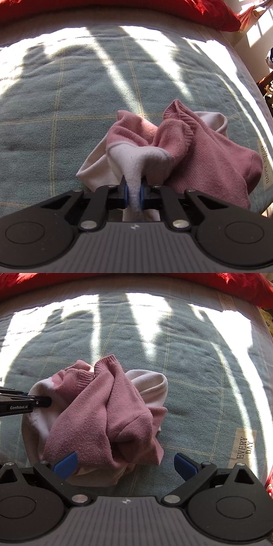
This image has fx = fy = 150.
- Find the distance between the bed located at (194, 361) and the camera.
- 37 centimetres
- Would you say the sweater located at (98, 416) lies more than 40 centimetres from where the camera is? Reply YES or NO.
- NO
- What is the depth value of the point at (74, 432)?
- 21 centimetres
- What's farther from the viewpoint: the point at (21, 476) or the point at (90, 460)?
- the point at (90, 460)
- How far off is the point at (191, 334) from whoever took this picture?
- 39 centimetres
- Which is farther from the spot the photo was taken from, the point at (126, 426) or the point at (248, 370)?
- the point at (248, 370)
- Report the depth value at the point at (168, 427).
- 33 centimetres
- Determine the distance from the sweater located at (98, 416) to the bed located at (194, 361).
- 28 centimetres
